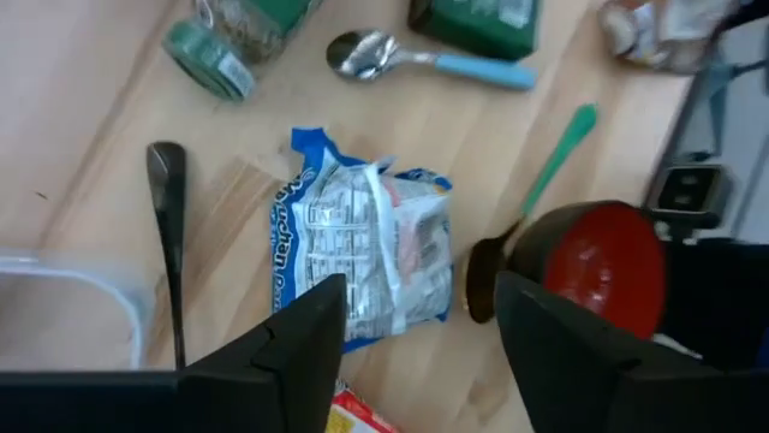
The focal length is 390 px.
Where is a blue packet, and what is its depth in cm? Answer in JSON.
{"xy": [365, 251], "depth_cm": 19.3}
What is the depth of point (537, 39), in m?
0.254
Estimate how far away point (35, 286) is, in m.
0.188
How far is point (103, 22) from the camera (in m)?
0.192
